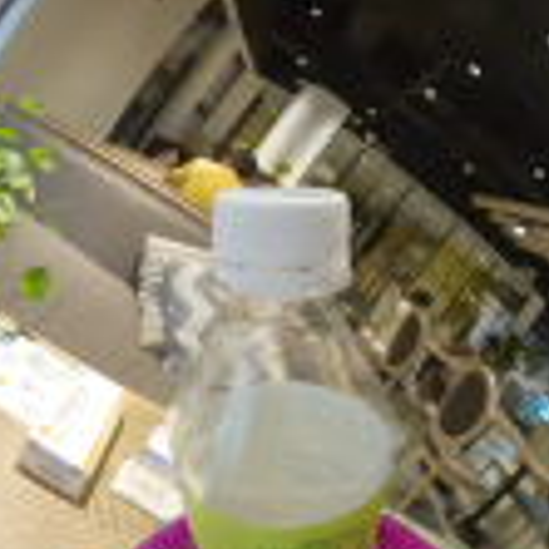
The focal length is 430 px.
depth at point (452, 56)	327 cm.
the small box located at (76, 437) z-depth	37 cm.
point (136, 457) distance from viewpoint	47 cm.
depth to point (140, 482)	44 cm.
point (531, 190) range from camera	439 cm.
